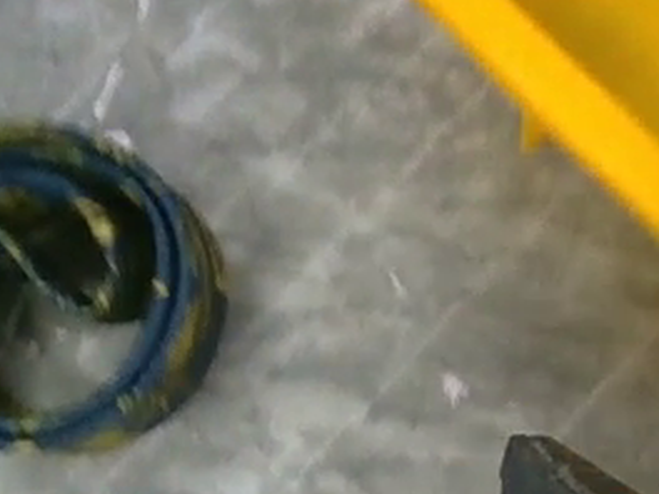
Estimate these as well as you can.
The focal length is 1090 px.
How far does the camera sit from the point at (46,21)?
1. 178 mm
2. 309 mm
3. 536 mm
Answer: 2
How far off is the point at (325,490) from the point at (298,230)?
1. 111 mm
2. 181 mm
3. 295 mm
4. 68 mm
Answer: 4
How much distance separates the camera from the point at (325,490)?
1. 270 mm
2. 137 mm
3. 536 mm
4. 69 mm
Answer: 1
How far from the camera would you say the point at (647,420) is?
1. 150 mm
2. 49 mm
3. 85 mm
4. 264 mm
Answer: 4
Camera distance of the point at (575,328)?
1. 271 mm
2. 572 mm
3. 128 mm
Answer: 1
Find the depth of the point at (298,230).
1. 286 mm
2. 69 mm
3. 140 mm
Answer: 1
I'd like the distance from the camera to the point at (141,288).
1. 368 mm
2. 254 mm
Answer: 2
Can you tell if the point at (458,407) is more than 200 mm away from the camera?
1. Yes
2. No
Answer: 1
